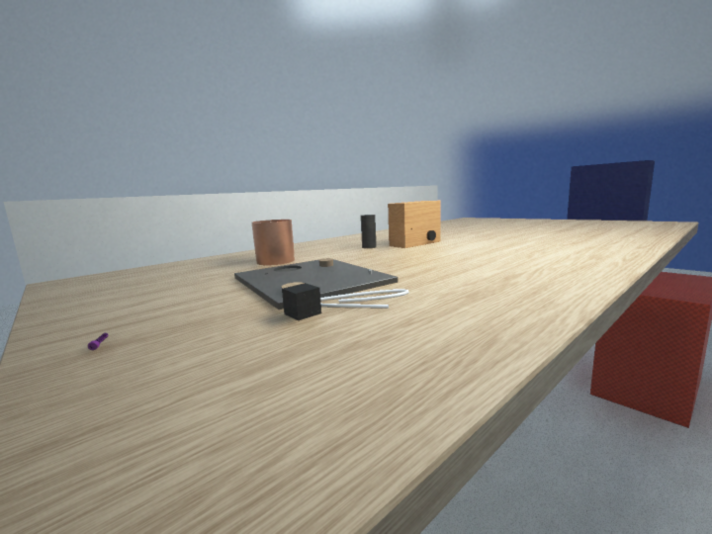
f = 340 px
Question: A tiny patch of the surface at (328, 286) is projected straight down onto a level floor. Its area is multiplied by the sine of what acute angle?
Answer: Approximately 89°

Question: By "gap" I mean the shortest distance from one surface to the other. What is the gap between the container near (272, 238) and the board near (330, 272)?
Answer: Approximately 5.1 cm

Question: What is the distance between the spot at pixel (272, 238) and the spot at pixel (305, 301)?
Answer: Approximately 30.3 cm

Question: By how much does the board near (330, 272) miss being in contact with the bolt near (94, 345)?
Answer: Approximately 15.4 cm

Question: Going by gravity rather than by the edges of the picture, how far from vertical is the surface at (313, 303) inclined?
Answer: Approximately 0°

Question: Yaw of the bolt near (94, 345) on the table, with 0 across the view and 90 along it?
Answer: Approximately 75°

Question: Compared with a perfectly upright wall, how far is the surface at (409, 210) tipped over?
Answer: Approximately 0°

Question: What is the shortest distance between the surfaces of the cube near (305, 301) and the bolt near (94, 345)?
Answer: Approximately 16.0 cm

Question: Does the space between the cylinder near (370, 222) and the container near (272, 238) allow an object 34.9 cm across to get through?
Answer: No

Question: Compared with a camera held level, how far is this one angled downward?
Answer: Approximately 12°

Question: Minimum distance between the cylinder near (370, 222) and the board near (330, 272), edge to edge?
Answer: Approximately 15.3 cm

